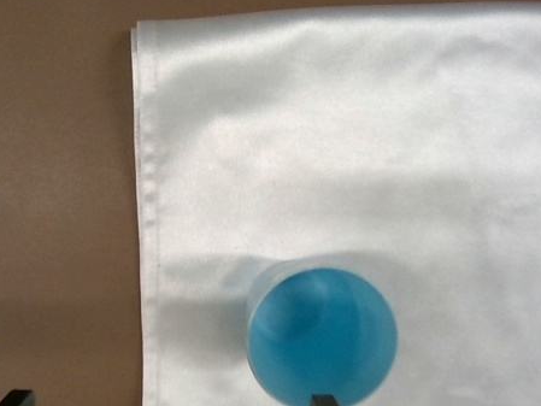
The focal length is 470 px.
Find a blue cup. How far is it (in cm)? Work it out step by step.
Position in the image: (321, 324)
Edge pixels: (247, 336), (395, 336)
Apparent span = 395 - 247 = 148 px
Real span ≈ 9.1 cm
Depth = focal length · real span / apparent span = 470 · 9.1 / 148 = 28.9 cm
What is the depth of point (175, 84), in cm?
28.2
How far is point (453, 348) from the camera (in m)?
0.318
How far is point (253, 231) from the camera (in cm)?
30.8
